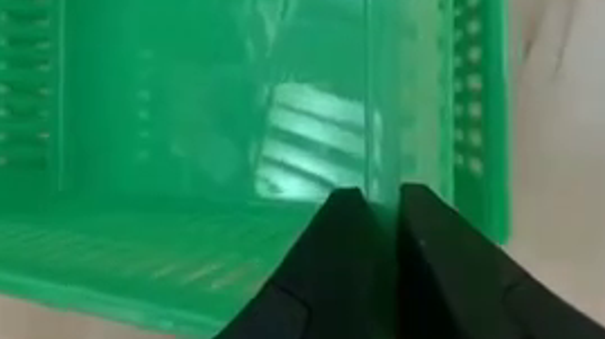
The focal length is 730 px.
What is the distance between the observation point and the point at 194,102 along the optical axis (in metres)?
0.193

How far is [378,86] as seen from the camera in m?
0.101

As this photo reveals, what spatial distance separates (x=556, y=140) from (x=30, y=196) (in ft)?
0.522

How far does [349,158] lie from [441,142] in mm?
38

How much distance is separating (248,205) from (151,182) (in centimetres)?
3.1

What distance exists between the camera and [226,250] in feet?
0.526

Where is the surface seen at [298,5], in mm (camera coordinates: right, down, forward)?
(-1, -41, 177)

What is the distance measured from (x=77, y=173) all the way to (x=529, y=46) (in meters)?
0.144

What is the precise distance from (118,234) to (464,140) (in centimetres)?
8.5

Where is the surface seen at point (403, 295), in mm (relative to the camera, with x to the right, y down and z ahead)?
(12, 15, 88)

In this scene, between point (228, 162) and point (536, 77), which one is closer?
point (228, 162)

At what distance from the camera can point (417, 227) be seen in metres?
0.089

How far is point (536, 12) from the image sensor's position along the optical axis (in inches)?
8.94

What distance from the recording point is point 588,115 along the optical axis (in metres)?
0.227

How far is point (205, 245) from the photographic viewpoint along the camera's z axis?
0.536 feet

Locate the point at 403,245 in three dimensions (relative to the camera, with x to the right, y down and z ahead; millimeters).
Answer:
(12, 9, 89)

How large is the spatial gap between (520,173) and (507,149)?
64mm

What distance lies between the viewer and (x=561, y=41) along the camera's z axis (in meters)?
0.226

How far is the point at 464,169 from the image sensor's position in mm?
169
